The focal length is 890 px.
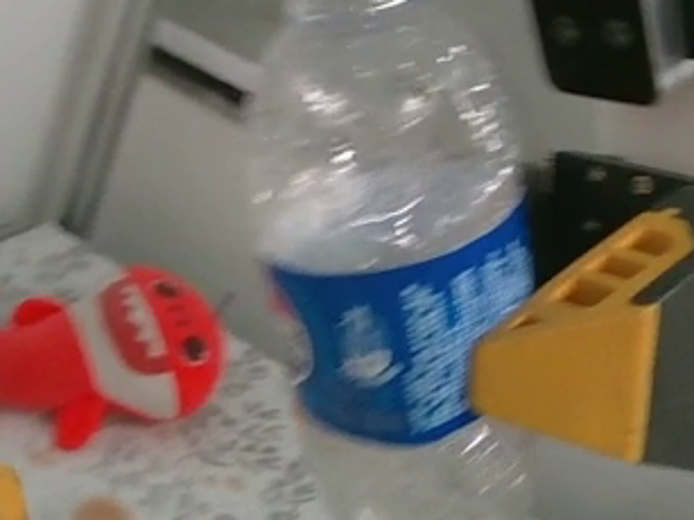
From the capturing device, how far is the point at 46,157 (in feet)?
3.102

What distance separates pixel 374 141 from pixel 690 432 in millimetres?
97

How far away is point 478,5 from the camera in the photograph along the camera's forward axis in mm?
790

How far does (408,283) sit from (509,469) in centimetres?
5.7

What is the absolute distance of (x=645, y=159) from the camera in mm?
254

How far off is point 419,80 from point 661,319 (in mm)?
70

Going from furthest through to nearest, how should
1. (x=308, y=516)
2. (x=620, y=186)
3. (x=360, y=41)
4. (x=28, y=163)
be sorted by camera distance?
(x=28, y=163), (x=308, y=516), (x=620, y=186), (x=360, y=41)

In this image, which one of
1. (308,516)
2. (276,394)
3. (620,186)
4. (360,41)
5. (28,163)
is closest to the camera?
(360,41)

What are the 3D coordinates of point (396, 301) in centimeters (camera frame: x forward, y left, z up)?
(17.8, -1.0, -0.8)

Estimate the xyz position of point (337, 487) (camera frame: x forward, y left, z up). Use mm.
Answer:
(213, 2, -52)

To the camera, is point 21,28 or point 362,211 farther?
point 21,28

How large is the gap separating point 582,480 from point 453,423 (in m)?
0.773

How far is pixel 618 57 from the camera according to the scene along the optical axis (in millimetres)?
228

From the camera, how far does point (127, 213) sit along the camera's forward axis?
3.343 ft

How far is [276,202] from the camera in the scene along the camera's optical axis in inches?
7.07

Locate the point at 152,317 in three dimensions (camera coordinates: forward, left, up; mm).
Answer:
(684, 145, -42)

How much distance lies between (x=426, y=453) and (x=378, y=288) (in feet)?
0.140

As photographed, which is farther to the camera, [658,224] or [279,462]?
[279,462]

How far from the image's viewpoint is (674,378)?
19.0 centimetres

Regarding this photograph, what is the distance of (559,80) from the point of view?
0.249 m

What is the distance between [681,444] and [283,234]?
0.099 meters

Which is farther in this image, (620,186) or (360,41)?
(620,186)

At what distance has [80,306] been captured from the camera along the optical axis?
2.248ft
